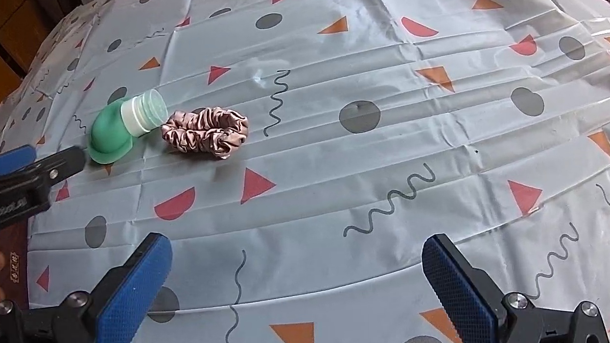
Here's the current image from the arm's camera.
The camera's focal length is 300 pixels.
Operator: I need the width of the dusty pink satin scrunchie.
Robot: 1.5 inches.
